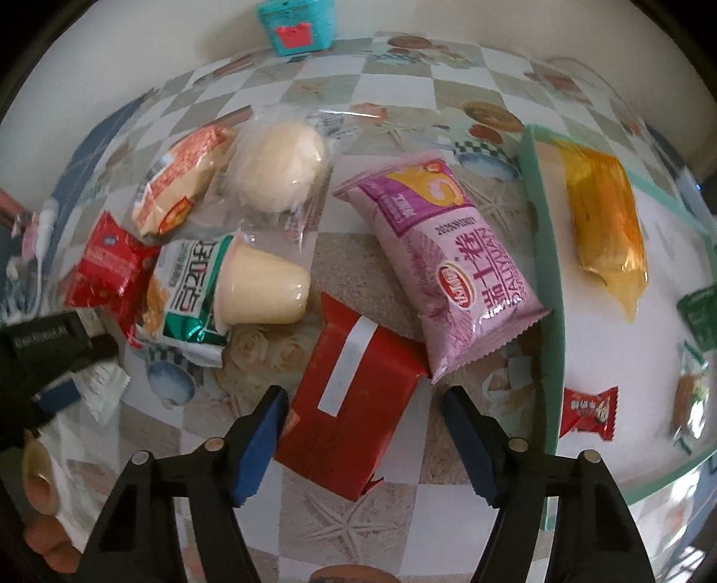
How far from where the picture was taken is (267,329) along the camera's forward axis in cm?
13.4

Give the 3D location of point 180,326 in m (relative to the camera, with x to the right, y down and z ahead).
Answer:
(-0.085, 0.005, 0.108)

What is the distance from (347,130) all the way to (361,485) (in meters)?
0.21

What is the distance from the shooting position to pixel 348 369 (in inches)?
3.92

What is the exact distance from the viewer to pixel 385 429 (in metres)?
0.10

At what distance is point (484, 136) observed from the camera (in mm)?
157

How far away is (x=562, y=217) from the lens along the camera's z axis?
136mm

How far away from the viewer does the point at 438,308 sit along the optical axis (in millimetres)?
99

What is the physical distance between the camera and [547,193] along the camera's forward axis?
140 millimetres

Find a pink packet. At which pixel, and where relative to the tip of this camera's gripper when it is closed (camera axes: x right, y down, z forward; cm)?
[448, 265], offset (3.1, -5.6, -3.0)

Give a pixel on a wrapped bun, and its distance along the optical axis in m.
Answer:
(280,165), 0.116 m

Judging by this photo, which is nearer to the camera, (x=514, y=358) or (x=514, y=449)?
(x=514, y=449)

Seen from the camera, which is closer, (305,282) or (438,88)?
(305,282)

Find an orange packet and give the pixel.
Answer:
[604, 224]

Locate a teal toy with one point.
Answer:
(295,27)

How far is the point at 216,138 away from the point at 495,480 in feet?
0.69

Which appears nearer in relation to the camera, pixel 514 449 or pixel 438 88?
pixel 514 449

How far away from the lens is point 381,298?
135 mm

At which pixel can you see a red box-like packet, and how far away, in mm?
[353, 403], 98 mm

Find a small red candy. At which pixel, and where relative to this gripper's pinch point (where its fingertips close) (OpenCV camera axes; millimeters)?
(589,412), offset (111, 11, -33)

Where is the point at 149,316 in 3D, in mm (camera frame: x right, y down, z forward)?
(-114, 0, 115)

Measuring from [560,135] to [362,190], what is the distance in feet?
0.48

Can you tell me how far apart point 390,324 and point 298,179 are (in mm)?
85
